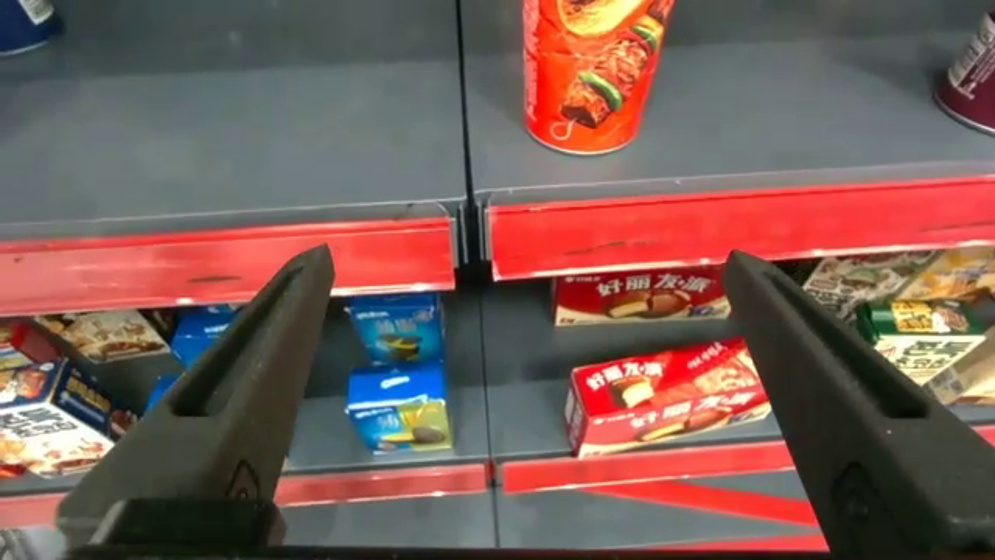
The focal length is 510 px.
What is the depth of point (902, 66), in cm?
32.5
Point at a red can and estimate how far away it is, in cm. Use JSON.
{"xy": [593, 38], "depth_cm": 23.3}
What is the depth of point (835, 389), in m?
0.08
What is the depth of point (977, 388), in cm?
58.0
